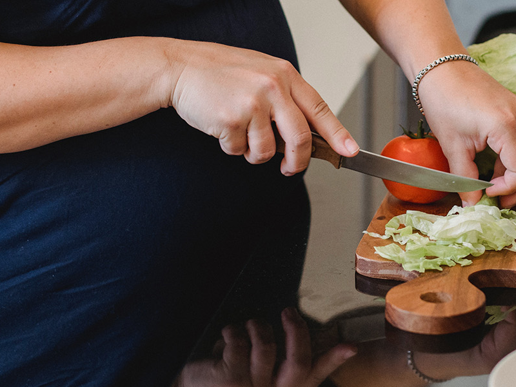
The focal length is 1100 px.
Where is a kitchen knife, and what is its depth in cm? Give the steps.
Pixel: (393, 170)
Opposite edges: (280, 145), (490, 185)
Size in pixels = √((490 − 280)² + (185 − 145)²) = 214 px
Real size ≈ 14.9 cm
Depth = focal length × real size / size in pixels = 1100 × 14.9 / 214 = 76.6 cm
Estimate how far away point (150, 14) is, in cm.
73.7
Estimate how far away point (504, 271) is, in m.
0.711
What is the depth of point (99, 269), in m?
0.726
